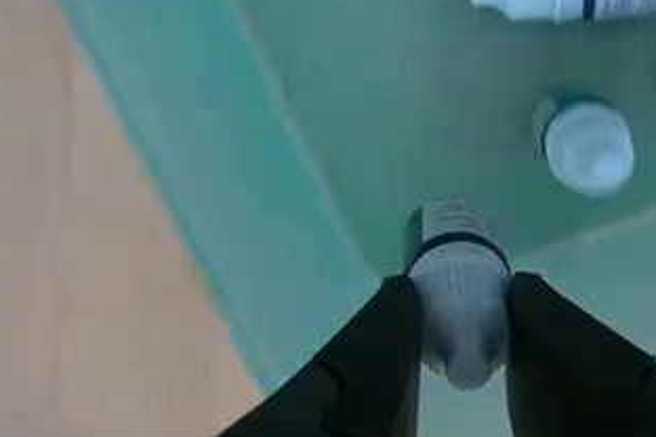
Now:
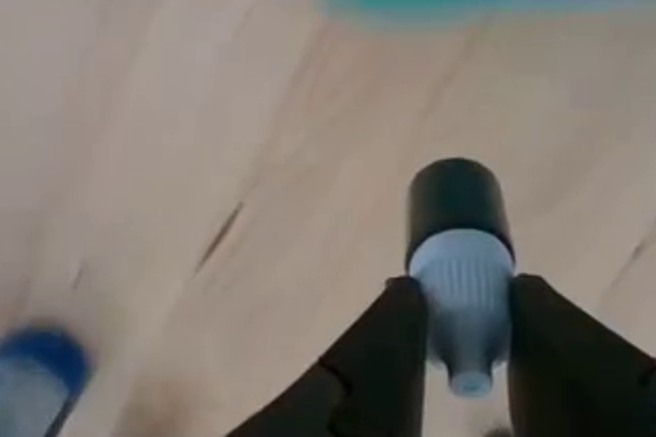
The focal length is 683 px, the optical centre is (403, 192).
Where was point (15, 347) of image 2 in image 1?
out of view
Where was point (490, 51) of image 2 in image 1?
hidden
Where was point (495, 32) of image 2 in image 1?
hidden
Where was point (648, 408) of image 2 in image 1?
on the gripper
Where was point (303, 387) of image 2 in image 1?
on the gripper
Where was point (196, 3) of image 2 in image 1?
[247, 387]
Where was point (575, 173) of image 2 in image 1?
out of view
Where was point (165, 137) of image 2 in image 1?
out of view
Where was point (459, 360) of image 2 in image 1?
on the gripper
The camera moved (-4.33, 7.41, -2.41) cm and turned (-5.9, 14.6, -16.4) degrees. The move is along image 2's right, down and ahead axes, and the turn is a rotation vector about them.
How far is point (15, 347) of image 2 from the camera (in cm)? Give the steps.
Same point in image 1: out of view, so can't triangulate
Estimated depth ≈ 23.5 cm
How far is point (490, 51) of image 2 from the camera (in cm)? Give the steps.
Same point in image 1: hidden, so can't triangulate
Estimated depth ≈ 22.2 cm
